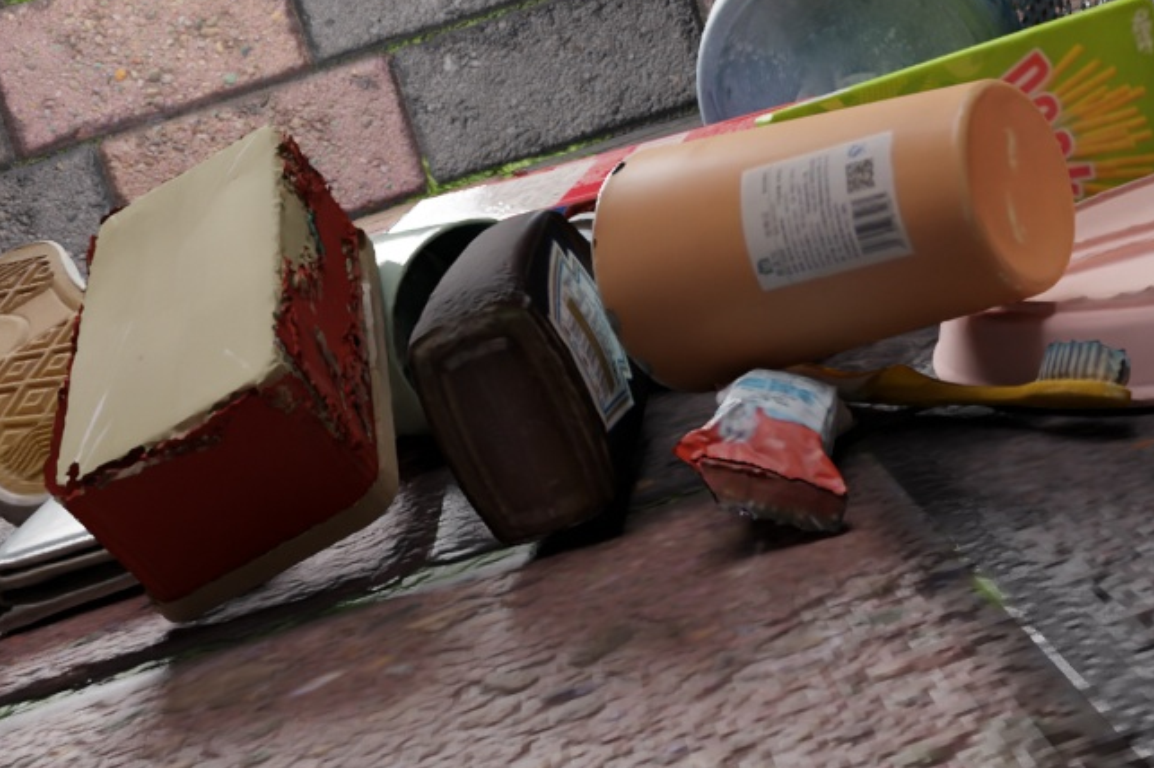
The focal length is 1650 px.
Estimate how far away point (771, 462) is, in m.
0.42
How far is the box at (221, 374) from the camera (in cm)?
53.5
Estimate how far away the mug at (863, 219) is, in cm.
47.1
